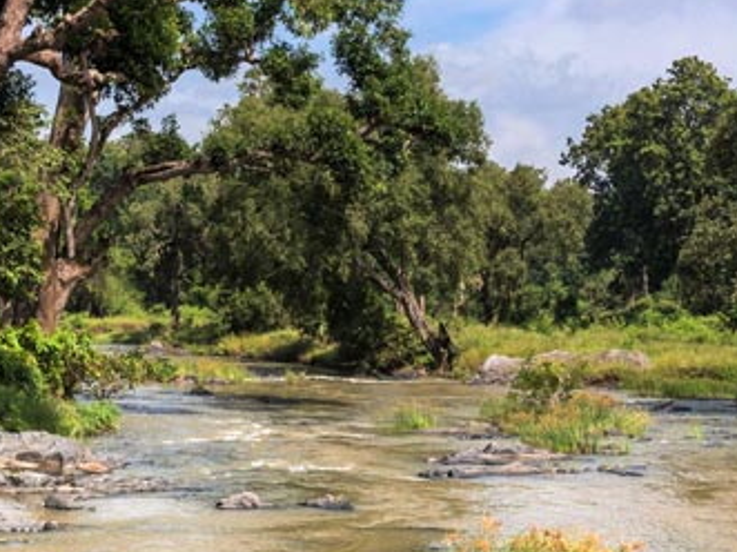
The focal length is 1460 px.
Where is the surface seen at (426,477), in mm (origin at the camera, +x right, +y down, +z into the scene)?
(980, 3426, 24622)

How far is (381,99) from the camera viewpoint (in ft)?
107

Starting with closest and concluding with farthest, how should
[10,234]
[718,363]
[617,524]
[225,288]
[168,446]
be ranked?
[617,524] → [10,234] → [168,446] → [718,363] → [225,288]

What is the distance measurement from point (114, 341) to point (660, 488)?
191 ft

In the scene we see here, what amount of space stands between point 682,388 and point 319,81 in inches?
711

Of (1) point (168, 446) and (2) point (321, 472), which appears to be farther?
(1) point (168, 446)

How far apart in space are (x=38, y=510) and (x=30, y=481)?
2991 mm

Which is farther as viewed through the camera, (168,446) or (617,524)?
(168,446)

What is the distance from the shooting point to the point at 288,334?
7115 centimetres

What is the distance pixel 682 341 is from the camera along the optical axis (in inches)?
2372

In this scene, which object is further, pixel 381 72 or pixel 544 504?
pixel 381 72

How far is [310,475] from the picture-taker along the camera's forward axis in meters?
25.0

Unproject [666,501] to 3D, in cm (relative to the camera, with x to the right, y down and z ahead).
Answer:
(450, 342, 2193)

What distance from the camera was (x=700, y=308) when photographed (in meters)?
70.9

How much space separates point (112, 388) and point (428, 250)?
2105 cm

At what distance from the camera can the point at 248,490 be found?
74.5 ft

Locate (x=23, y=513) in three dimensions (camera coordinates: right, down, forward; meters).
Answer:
(-4.78, 3.28, 19.97)

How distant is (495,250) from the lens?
75.9m

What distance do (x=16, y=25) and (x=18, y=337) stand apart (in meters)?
10.4

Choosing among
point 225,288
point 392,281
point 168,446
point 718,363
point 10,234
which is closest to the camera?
point 10,234

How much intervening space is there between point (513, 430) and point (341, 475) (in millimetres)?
7394

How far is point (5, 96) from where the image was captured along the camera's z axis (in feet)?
84.5

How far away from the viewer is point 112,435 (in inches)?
1250
